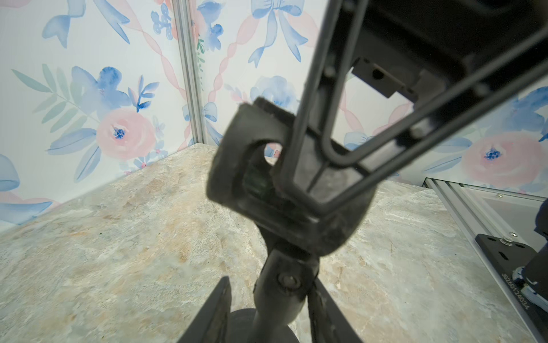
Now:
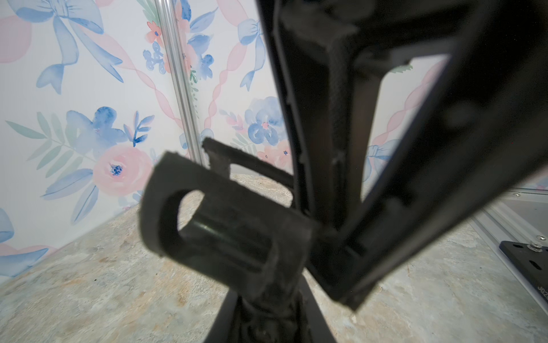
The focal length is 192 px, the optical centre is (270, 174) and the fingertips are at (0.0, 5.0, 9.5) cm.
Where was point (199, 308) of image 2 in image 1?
[199, 265]
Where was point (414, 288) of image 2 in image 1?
[395, 266]
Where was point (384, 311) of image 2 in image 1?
[366, 282]
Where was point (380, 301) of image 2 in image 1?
[363, 274]
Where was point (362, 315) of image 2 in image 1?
[345, 283]
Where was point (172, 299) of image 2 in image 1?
[174, 256]
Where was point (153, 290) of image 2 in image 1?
[156, 247]
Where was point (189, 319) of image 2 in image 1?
[190, 274]
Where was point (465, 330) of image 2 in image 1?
[433, 302]
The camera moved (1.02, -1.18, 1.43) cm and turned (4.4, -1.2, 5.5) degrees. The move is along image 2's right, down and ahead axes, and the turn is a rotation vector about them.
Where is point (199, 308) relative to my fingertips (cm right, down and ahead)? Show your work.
Same point in image 1: (199, 265)
Lens distortion: small, but non-square pixels can throw off triangulation
Depth by eye: about 24.3 cm
Right of the camera: about -9.0 cm
Down from the camera: about 15.9 cm
From the fingertips = (right, down, depth) - fingertips = (-9.0, 15.9, 24.3) - (0.0, 5.0, 9.5) = (-9.0, 10.9, 14.8) cm
Would the fingertips close on that exact spot? no
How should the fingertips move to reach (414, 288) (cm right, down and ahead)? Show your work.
Same point in image 1: (395, 266)
Lens distortion: small
With the camera's turn undone = (395, 266) rotated by (-4.4, 1.2, -5.5) degrees = (415, 273)
Shift in y = 273 - 288 = -15 px
Pixels from centre = 273 - 174 = 99 px
Depth = (focal length * move down - pixels from centre * move ahead) / shift = (192 * (-1.18) - 99 * 1.43) / (-15) = (-226.56 - 141.57) / (-15) = -368.13 / (-15) = 24.5 cm
Right of the camera: about 18.5 cm
Down from the camera: about 13.6 cm
From the fingertips = (right, down, depth) - fingertips = (18.5, 13.6, 24.5) - (0.0, 5.0, 9.5) = (18.5, 8.6, 15.0) cm
Would the fingertips close on that exact spot? no
